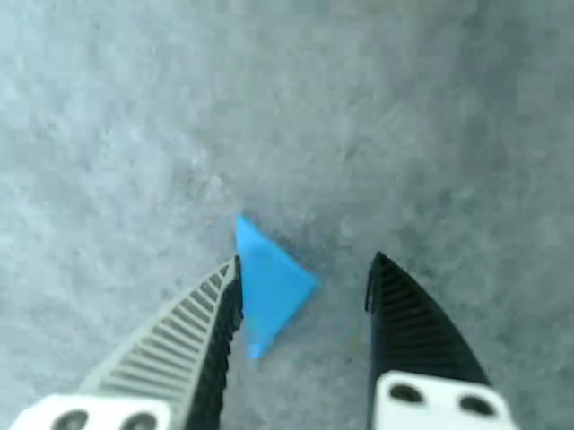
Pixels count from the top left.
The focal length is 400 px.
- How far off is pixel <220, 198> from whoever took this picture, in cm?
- Approx. 13.1 centimetres
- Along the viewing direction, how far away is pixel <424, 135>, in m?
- Approx. 0.128 metres
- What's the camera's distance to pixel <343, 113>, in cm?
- Approx. 12.8 centimetres
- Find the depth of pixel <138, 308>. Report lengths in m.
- Approx. 0.135 metres
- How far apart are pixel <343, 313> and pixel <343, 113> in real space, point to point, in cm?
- Approx. 6.5 centimetres
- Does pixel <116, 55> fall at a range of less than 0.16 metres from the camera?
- Yep
